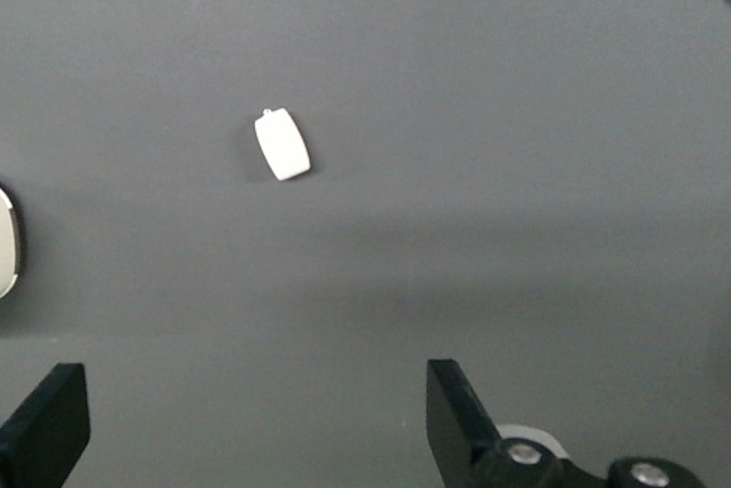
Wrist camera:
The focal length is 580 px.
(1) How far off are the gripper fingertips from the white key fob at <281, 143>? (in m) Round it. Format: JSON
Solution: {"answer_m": 0.41}
